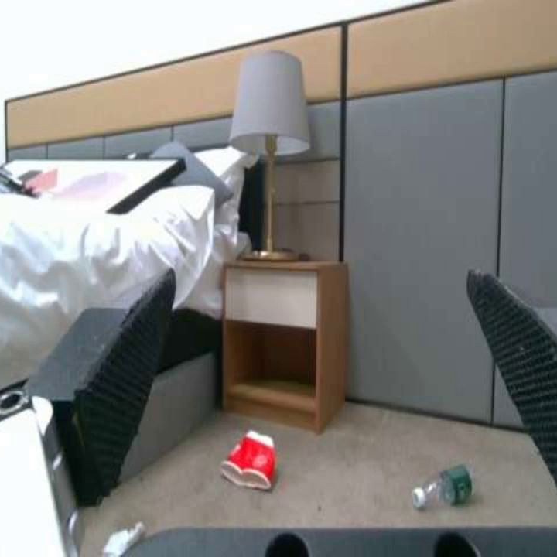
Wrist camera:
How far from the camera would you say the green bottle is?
85.1 cm

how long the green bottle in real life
14.1 cm

